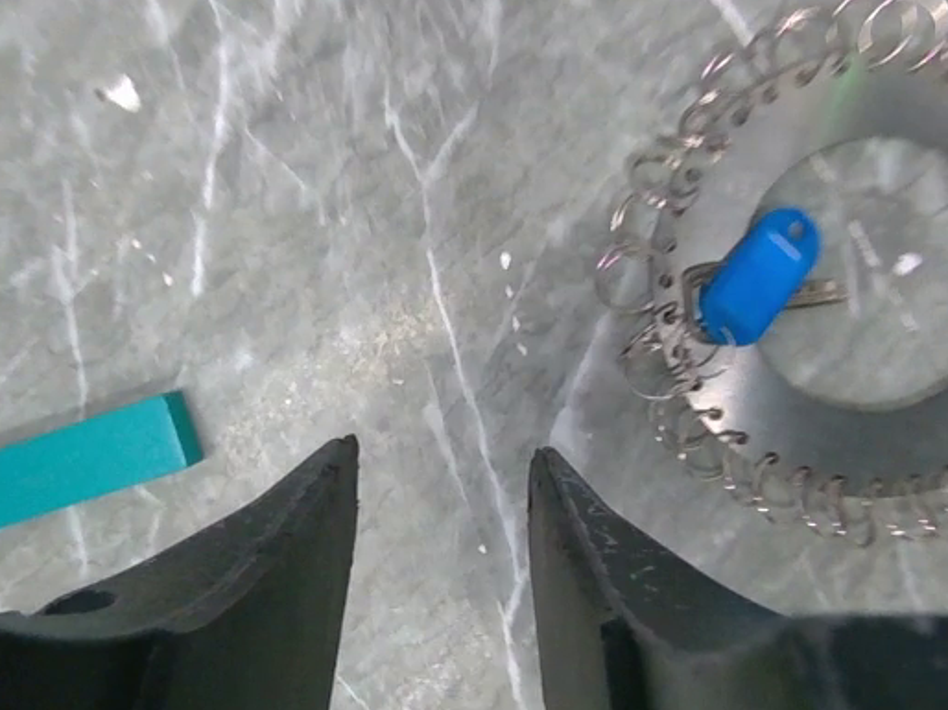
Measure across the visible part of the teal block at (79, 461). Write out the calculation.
True span ~ 2.4 cm
Opposite edges: (68, 427), (91, 497)
Span in the image = sqrt((91 - 68)**2 + (497 - 427)**2) = 74 px
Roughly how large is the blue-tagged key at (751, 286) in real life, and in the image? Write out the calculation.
True span ~ 5.0 cm
Opposite edges: (711, 338), (806, 218)
Span in the image = sqrt((806 - 711)**2 + (338 - 218)**2) = 153 px
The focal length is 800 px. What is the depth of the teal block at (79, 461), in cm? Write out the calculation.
Depth = focal length * true span / span in the image = 800 * 2.4 / 74 = 25.9 cm
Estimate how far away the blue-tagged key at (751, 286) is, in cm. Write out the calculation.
Depth = focal length * true span / span in the image = 800 * 5.0 / 153 = 26.1 cm
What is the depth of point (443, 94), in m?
0.26
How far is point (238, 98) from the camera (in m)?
0.26
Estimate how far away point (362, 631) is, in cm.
27.0
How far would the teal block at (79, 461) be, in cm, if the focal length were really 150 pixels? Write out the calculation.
Depth = focal length * true span / span in the image = 150 * 2.4 / 74 = 4.9 cm
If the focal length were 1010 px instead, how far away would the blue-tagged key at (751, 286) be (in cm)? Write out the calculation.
Depth = focal length * true span / span in the image = 1010 * 5.0 / 153 = 33.0 cm
